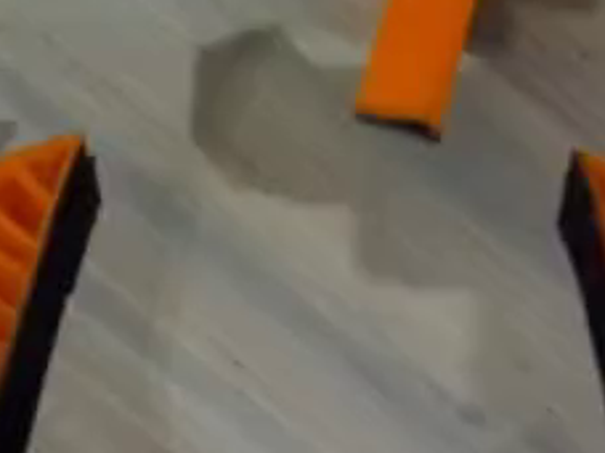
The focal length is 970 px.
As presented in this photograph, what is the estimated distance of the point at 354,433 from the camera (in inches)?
13.50

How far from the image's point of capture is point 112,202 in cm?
33.1

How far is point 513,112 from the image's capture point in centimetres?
29.3

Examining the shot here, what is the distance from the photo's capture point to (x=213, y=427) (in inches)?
13.92

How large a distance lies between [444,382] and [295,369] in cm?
5.0

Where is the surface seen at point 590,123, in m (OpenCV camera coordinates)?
(0.086, -0.031, 0.289)

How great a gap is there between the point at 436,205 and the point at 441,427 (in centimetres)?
8.0

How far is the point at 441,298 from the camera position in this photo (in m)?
0.32

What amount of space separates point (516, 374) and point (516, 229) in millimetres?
51

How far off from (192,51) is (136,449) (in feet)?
0.49

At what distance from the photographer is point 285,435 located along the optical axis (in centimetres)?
34.9

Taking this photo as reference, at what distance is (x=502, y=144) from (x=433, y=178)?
2.4cm

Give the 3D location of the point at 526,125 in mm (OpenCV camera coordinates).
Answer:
(68, -31, 293)

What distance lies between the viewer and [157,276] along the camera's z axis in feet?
1.10

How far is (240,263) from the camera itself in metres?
0.33

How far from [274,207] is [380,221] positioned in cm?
3.5

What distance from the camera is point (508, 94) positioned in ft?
0.95

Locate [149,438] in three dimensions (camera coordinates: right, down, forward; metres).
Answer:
(-0.055, 0.076, 0.361)
